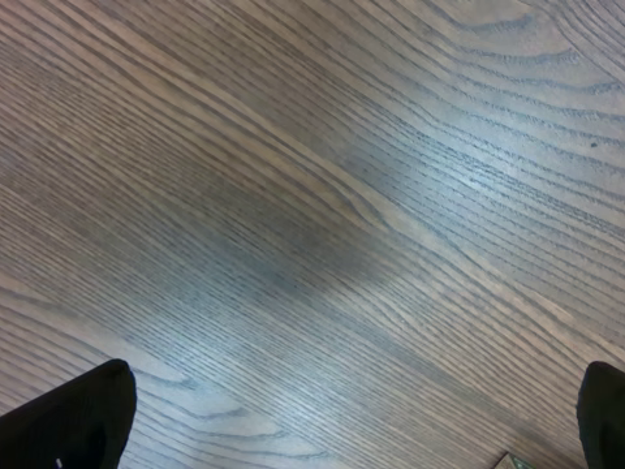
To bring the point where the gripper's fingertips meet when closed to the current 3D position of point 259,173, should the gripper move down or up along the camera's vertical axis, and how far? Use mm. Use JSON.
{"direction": "up", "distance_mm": 68}

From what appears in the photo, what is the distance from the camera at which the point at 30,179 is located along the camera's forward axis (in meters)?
0.25

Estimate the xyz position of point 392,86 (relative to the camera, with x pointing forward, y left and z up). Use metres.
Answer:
(0.225, -0.043, 0.080)

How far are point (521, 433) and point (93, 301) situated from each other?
28.3 centimetres

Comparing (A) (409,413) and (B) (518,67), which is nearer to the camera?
(B) (518,67)

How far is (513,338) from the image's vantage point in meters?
0.25

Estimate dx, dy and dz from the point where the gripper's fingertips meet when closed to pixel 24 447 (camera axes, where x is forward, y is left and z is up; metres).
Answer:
(-0.028, 0.051, 0.002)

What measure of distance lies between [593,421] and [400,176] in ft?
0.56

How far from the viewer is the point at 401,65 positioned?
8.75 inches

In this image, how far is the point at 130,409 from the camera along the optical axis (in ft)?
0.31

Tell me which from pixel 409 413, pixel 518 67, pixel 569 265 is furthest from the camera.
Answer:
pixel 409 413

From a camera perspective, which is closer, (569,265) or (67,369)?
(569,265)

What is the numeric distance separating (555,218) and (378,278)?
109 mm

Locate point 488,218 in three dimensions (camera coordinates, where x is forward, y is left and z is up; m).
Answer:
(0.236, -0.102, 0.009)

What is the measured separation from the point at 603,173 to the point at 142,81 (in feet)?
0.85

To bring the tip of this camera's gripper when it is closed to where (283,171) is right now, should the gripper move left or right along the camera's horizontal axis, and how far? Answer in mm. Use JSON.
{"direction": "left", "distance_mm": 24}

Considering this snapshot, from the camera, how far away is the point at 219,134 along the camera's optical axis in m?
0.24

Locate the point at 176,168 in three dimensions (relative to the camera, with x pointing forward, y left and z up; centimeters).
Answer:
(24.4, 7.5, 3.7)

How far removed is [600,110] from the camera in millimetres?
218

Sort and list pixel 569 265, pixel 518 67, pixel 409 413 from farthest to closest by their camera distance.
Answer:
pixel 409 413, pixel 569 265, pixel 518 67

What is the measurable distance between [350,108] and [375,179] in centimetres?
4.1

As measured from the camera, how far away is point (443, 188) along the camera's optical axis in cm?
23.4

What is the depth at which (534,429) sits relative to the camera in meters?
0.26

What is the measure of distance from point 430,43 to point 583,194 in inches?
4.81

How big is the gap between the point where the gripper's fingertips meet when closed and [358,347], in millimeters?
169

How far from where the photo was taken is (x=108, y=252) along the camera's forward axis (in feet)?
0.84

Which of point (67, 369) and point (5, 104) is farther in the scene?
point (67, 369)
